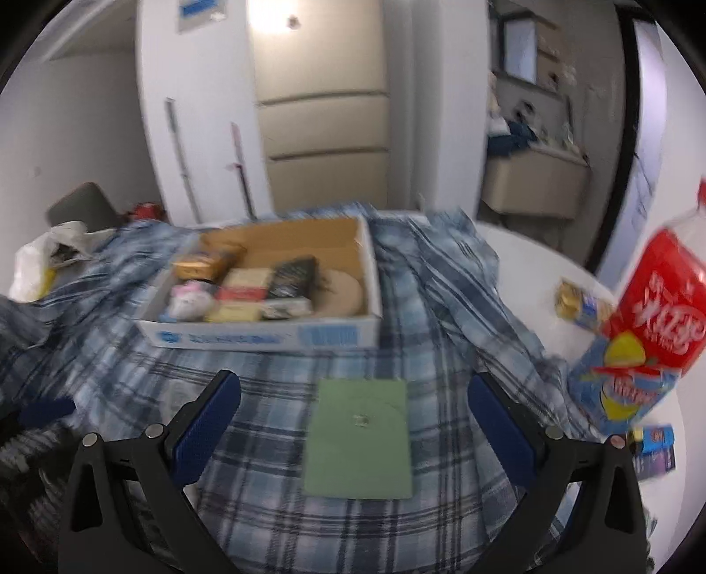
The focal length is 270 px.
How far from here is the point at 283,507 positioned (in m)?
0.132

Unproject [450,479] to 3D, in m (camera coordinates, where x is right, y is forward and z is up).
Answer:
(0.066, 0.142, -0.123)

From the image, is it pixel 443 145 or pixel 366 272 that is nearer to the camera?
pixel 366 272

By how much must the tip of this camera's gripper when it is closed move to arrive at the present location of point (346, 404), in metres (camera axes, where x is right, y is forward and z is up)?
(-0.005, 0.060, -0.044)

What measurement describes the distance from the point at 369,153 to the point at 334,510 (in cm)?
113.6

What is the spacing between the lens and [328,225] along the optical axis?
1.143 feet

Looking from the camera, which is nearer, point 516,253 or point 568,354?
point 568,354

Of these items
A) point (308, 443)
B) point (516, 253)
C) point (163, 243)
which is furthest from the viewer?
point (163, 243)

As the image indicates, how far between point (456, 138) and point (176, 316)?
1275 millimetres

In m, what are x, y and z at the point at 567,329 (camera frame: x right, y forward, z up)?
(0.245, 0.234, -0.039)

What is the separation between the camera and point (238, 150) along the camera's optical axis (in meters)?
1.099

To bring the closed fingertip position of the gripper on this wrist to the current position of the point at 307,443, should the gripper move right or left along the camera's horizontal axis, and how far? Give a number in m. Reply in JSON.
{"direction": "left", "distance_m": 0.031}

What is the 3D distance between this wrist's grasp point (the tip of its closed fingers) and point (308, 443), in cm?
7.9

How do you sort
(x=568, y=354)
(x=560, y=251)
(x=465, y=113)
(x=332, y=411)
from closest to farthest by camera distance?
(x=332, y=411) < (x=568, y=354) < (x=465, y=113) < (x=560, y=251)

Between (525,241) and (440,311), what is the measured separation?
271mm

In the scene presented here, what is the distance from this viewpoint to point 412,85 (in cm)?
119.7

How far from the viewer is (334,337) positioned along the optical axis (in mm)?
220

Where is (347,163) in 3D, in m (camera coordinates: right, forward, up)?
(-0.018, 1.033, 0.544)

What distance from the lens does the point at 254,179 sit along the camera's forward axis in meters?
1.500

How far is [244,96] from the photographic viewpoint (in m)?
1.150

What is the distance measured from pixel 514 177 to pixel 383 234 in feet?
3.964

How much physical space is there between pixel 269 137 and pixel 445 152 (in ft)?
2.567

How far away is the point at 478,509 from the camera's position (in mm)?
121

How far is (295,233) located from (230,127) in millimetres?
1431

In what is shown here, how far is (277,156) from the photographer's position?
99.3 cm

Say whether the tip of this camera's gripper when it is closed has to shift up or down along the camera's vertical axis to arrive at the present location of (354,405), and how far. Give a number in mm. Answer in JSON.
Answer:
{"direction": "down", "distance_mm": 44}

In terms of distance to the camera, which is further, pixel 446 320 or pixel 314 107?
pixel 314 107
